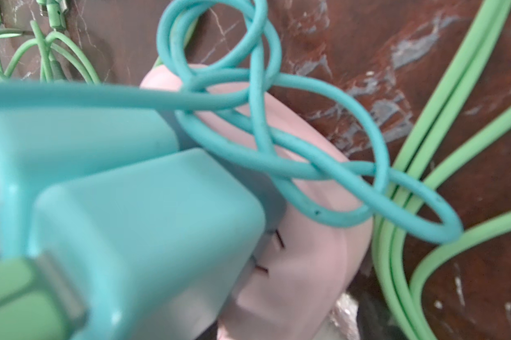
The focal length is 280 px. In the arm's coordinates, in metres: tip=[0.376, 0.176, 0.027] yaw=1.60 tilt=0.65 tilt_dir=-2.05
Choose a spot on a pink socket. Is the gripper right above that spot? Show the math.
Pink socket: pixel (297, 283)
Going straight down, the gripper lands at: (280, 305)
Offset right in the picture ≈ 0.011 m
Offset up in the picture ≈ 0.017 m
Picture right, in the arm's axes = (cos(yaw), sin(yaw)) = (cos(1.60), sin(1.60)) = (-0.029, 1.000)
Picture up, in the arm's axes = (-sin(yaw), cos(yaw)) = (-1.000, -0.029)
Move = offset right × picture right + offset up × picture up = 0.011 × (-0.029, 1.000) + 0.017 × (-1.000, -0.029) = (-0.017, 0.011) m
Goal = tip + move = (0.376, 0.176) + (-0.017, 0.011) = (0.359, 0.187) m
Length of the move = √((-0.017)² + 0.011²) = 0.02025 m
Lined up (within 0.02 m)? 0.02025 ≥ 0.02, so no
